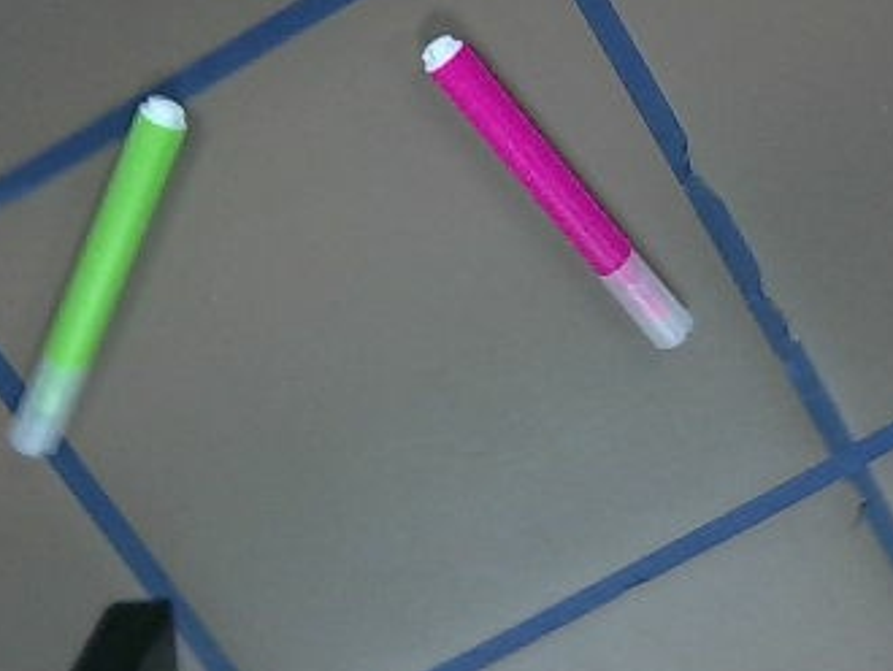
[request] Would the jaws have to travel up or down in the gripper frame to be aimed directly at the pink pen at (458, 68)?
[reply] up
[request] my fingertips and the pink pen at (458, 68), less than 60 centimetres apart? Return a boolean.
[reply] true
